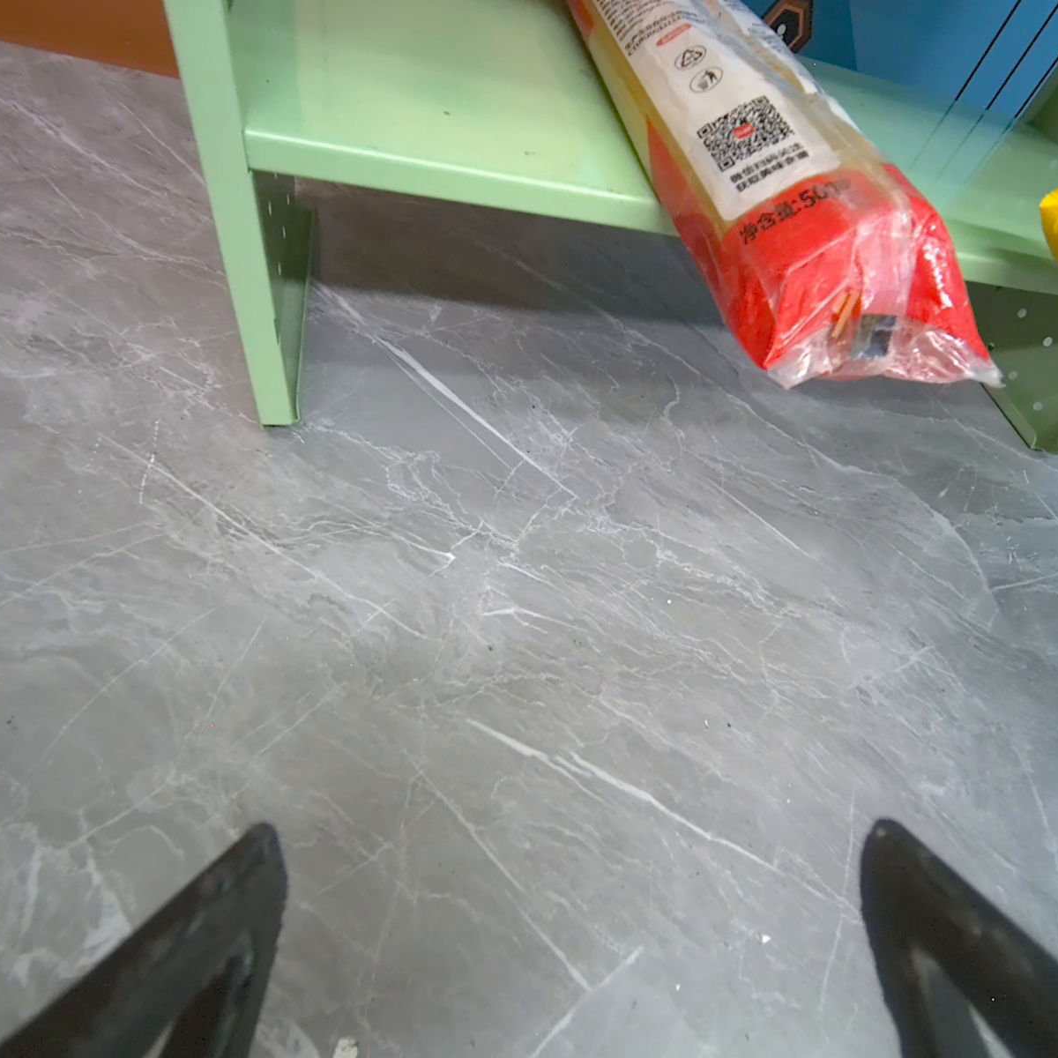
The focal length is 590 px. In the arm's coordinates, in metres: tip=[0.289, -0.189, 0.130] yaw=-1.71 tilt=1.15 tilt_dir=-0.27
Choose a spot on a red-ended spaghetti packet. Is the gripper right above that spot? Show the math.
Red-ended spaghetti packet: at (817, 240)
Spot straight below the gripper: (461, 936)
Error right in the picture ≈ 0.055 m
Error up in the picture ≈ 0.131 m
Picture right, in the arm's axes = (cos(yaw), sin(yaw)) = (cos(-1.71), sin(-1.71)) = (-0.139, -0.990)
Picture up, in the arm's axes = (-sin(yaw), cos(yaw)) = (0.990, -0.139)
Move = error right × picture right + error up × picture up = 0.055 × (-0.139, -0.990) + 0.131 × (0.990, -0.139) = (0.122, -0.073) m
Goal = tip + move = (0.289, -0.189) + (0.122, -0.073) = (0.411, -0.262) m
Length of the move = √(0.122² + (-0.073)²) = 0.142 m
Lined up (within 0.02 m)? 0.142 ≥ 0.02, so no
